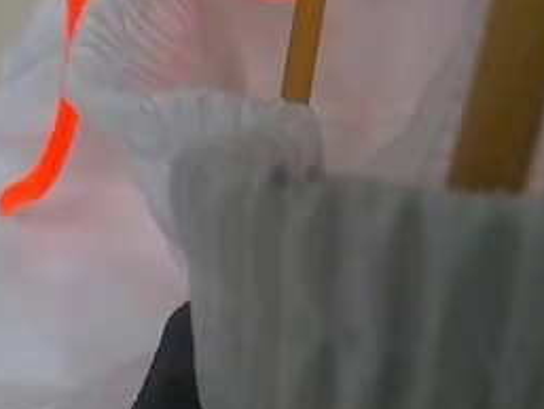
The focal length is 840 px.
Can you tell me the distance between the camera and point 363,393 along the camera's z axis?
65 millimetres

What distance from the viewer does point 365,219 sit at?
70 millimetres

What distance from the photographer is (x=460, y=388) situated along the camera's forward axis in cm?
6.6

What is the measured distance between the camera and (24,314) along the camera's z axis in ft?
0.609

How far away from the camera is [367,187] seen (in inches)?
2.84

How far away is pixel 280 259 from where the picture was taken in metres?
0.071

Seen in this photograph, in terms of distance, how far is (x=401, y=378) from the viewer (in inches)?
2.58

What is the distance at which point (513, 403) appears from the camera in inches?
2.70

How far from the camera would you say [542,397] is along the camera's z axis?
0.070m
